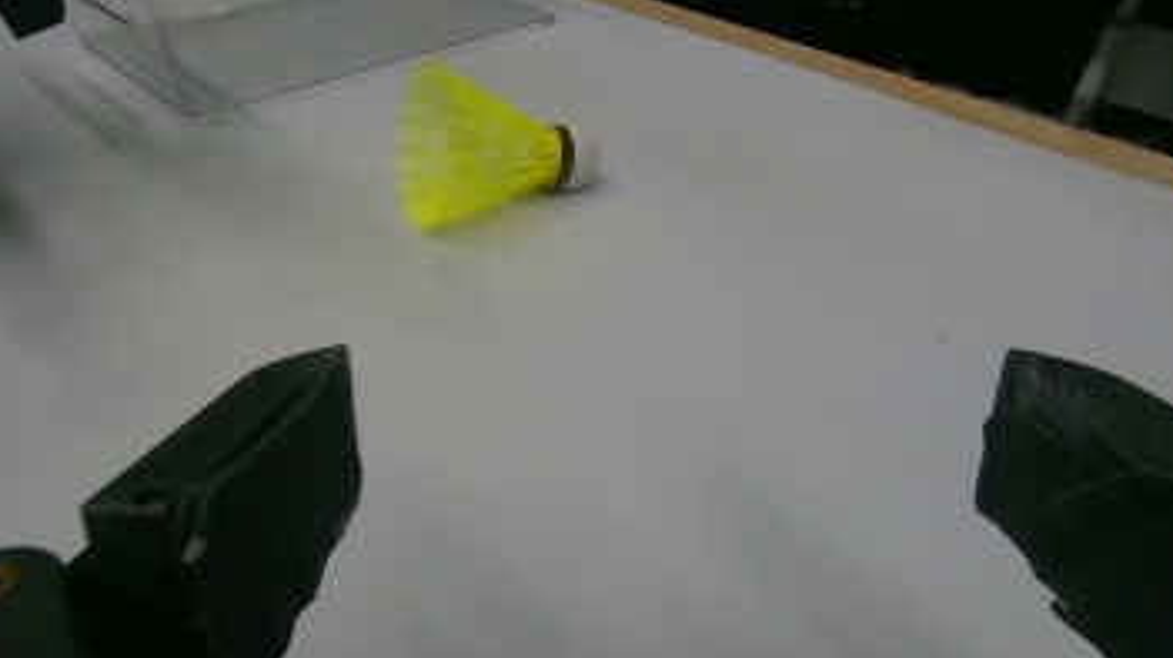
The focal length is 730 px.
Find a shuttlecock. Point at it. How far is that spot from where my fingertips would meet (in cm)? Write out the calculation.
Where the fingertips would meet: pixel (651, 385), depth: about 11.2 cm
Shuttlecock: pixel (486, 148), depth: about 28.6 cm
Ahead = object depth - fingertip depth = 28.6 - 11.2 = 17.4 cm
Right of the fingertips: about -5.1 cm
Down from the fingertips: about -8.3 cm
Distance = sqrt(ahead^2 + right^2 + down^2) = sqrt(17.4^2 + (-5.1)^2 + (-8.3)^2) = 19.9 cm
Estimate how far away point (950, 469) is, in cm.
21.2
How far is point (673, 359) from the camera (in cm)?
24.3
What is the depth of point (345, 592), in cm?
17.4
